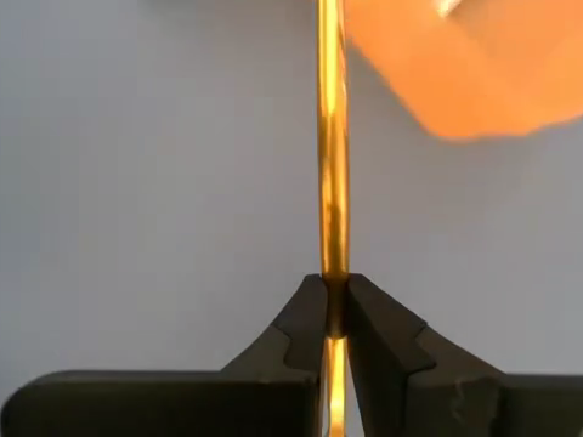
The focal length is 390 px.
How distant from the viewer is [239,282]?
0.19 metres

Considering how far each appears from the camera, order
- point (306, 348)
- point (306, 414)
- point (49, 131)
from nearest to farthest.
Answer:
point (306, 414) → point (306, 348) → point (49, 131)

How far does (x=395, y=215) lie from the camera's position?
190 millimetres

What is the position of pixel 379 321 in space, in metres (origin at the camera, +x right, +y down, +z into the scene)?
(0.017, 0.020, 0.076)

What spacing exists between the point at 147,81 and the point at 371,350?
0.16 meters

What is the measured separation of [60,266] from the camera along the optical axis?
0.597 ft

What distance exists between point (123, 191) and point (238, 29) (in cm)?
9.3

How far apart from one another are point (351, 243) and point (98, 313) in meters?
0.12

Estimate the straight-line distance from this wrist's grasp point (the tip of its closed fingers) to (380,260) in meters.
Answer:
0.09

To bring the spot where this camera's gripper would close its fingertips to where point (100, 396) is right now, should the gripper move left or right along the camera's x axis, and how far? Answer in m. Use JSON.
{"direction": "left", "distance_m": 0.029}

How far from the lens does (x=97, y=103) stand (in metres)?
0.18

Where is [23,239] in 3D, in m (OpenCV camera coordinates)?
(-0.123, 0.010, 0.181)

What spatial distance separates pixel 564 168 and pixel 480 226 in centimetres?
5.2

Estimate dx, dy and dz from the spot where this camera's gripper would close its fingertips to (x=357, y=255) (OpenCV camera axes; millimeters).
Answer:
(20, -2, 80)

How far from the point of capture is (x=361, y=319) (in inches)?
3.21

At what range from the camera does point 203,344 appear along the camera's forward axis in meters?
0.18

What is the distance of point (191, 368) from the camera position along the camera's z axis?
0.608 feet

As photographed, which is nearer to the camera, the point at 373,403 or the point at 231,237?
the point at 373,403

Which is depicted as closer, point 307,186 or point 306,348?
point 306,348

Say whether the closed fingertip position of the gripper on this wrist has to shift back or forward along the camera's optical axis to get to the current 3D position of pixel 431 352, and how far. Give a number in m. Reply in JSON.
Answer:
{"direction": "back", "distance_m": 0.045}

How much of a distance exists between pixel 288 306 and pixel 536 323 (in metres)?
0.17

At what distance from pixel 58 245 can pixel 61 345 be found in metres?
0.05

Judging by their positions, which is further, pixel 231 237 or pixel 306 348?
pixel 231 237

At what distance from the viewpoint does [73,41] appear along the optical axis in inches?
7.14

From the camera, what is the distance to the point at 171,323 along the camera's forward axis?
185mm

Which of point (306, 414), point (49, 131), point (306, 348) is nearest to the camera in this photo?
point (306, 414)

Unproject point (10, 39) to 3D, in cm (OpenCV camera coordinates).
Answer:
(-12.9, -8.2, 18.0)
